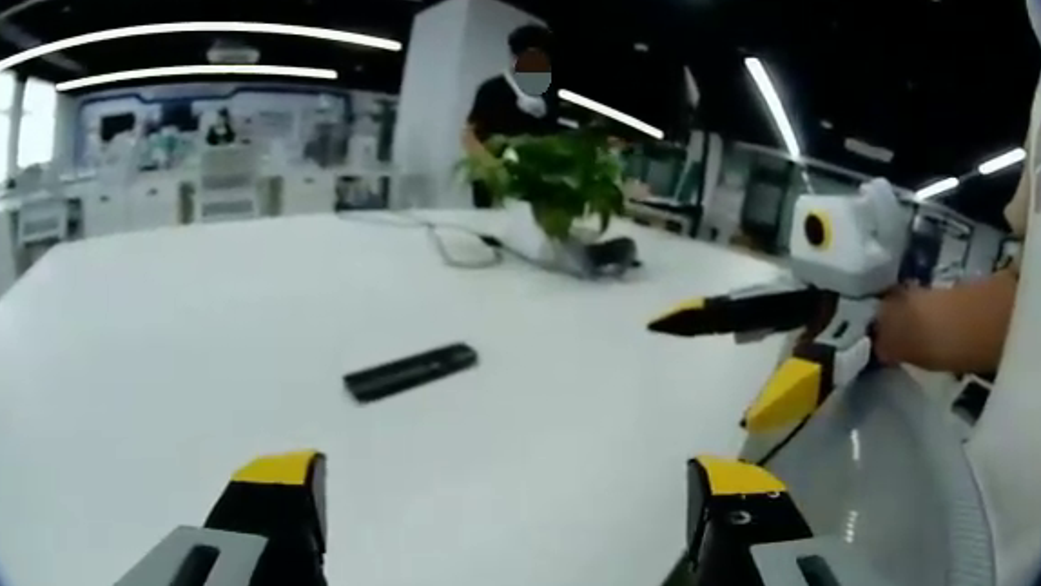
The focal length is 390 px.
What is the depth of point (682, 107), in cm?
176.7
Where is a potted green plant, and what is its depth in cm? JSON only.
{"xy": [566, 175], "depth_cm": 74.0}
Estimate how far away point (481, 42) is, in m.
2.95
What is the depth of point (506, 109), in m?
1.53
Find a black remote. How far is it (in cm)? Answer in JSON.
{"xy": [392, 378], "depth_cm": 34.8}
